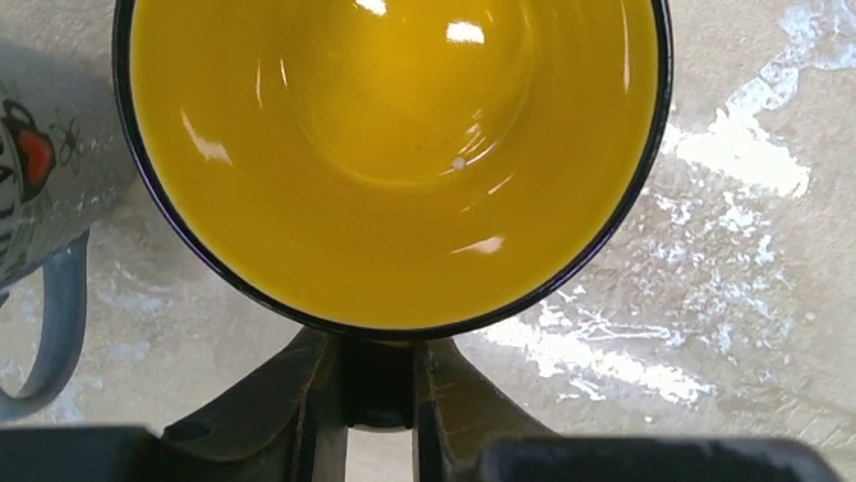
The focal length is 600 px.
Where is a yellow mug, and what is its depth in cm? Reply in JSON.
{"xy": [400, 78], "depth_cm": 13.9}
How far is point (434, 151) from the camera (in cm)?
14.2
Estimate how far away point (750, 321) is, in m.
0.193
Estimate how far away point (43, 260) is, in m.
0.147
